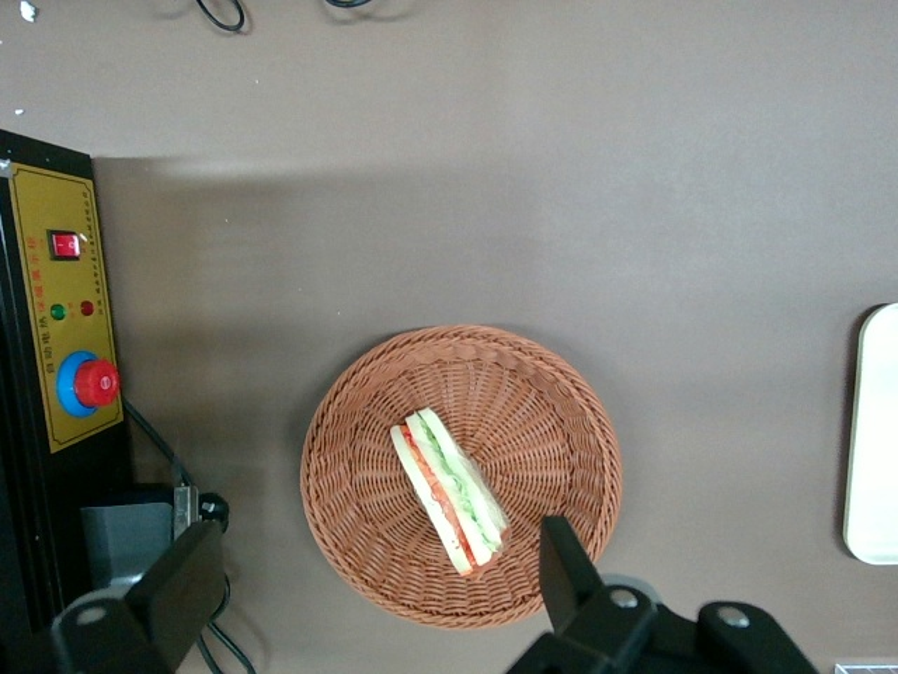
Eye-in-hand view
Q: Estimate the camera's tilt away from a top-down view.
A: 8°.
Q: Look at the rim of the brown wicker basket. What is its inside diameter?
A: 272 mm.
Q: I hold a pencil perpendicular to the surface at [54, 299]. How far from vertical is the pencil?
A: 88°.
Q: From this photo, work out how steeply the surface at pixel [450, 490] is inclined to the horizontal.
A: 43°.
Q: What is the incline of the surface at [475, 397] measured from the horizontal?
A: 3°.
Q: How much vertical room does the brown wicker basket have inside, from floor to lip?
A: 46 mm.
